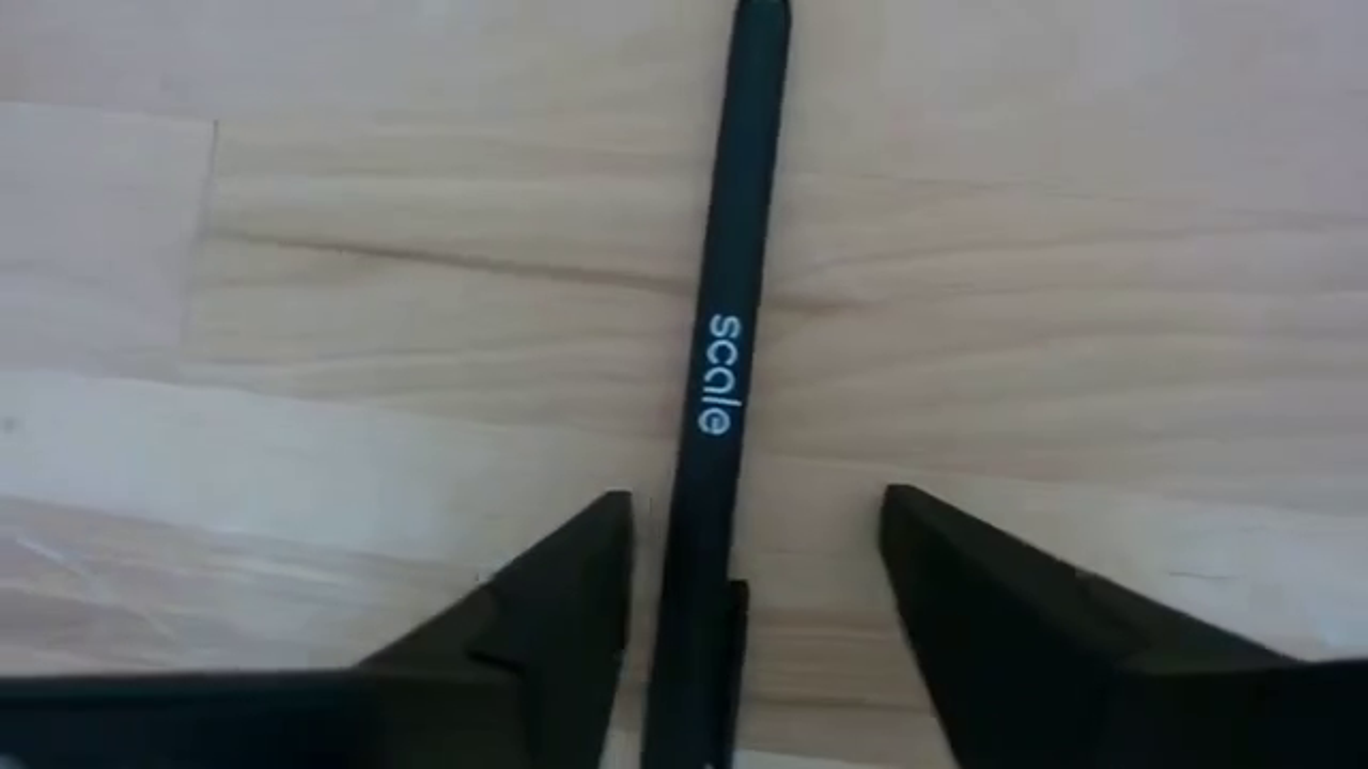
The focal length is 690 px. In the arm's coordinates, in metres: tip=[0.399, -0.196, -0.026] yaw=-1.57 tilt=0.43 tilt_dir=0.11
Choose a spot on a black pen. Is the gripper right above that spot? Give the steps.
Black pen: pixel (717, 385)
Spot straight below the gripper: (753, 512)
Error right in the image: about -0.006 m
Error up in the image: about 0.019 m
Image right, in the arm's axes = (cos(yaw), sin(yaw)) = (cos(-1.57), sin(-1.57)) = (0.001, -1.000)
Image up, in the arm's axes = (-sin(yaw), cos(yaw)) = (1.000, 0.001)
Move = error right * image right + error up * image up = -0.006 * (0.001, -1.000) + 0.019 * (1.000, 0.001) = (0.019, 0.006) m
Target = tip + move = (0.399, -0.196) + (0.019, 0.006) = (0.418, -0.190) m
Length of the move = sqrt(0.019^2 + 0.006^2) = 0.01992 m
Lined up (within 0.02 m)? 0.01992 < 0.02, so yes
